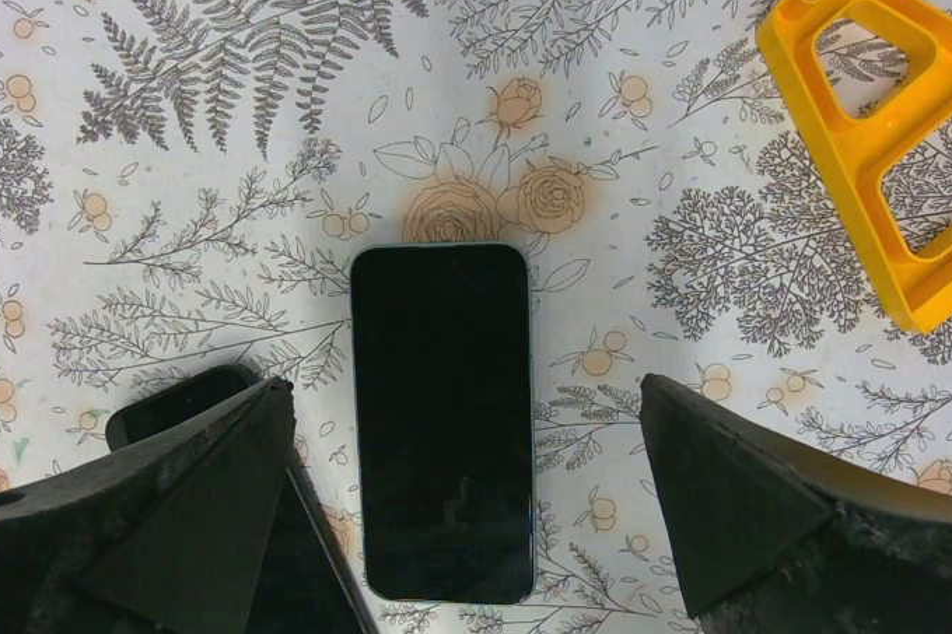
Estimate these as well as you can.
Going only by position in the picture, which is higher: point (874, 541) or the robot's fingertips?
the robot's fingertips
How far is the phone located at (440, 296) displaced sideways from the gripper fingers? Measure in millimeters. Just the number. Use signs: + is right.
-11
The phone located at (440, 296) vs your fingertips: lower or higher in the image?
higher
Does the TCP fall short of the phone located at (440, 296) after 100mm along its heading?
nope
